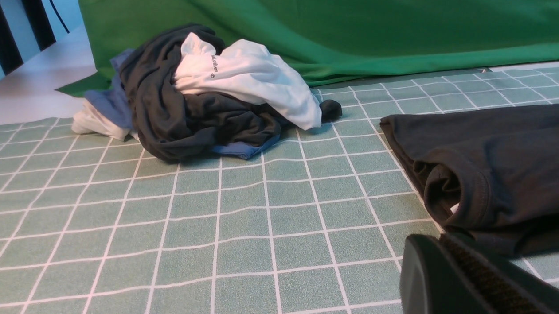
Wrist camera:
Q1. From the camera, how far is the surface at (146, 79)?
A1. I'd estimate 46.6 centimetres.

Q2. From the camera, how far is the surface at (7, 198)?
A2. I'd estimate 42.6 centimetres.

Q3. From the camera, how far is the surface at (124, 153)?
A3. I'd estimate 48.9 centimetres.

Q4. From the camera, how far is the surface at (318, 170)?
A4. I'd estimate 42.7 centimetres.

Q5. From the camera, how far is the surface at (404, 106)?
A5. I'd estimate 53.7 centimetres.

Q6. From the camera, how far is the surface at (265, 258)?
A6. I'd estimate 32.7 centimetres.

